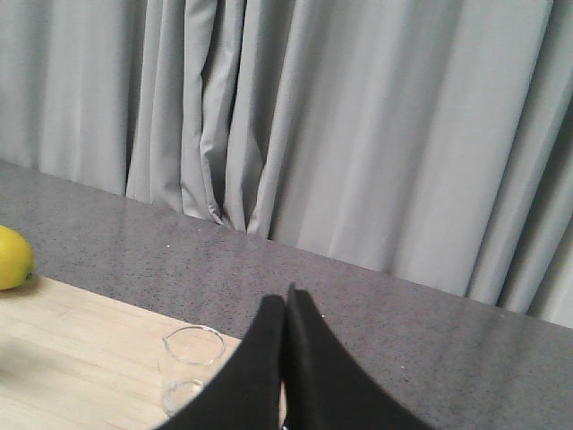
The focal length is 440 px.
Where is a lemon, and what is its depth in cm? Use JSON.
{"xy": [16, 253], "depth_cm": 45.4}
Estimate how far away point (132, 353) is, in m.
0.421
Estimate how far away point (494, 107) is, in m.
0.639
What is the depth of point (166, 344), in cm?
37.7
